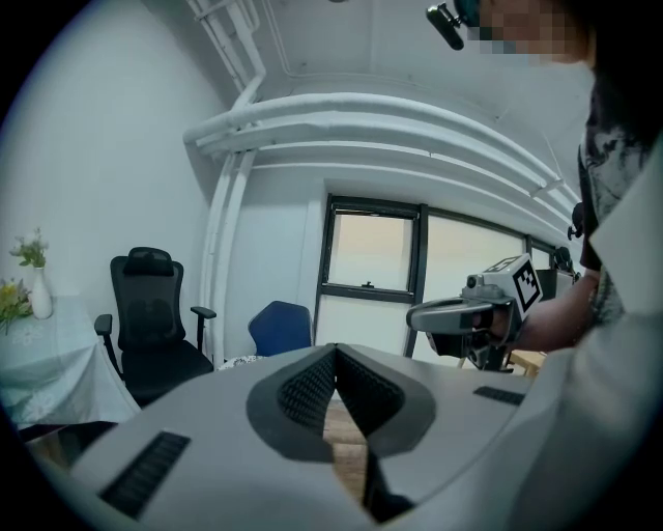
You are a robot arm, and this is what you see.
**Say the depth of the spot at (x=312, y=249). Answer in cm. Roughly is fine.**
Looks like 116 centimetres.

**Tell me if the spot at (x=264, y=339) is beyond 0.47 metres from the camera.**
yes

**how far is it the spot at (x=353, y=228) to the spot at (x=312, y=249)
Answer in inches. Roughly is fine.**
I get 21 inches.

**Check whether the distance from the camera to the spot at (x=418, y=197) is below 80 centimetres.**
no

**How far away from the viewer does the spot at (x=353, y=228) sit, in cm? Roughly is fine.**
149 centimetres.

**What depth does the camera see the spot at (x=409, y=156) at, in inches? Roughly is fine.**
41 inches.

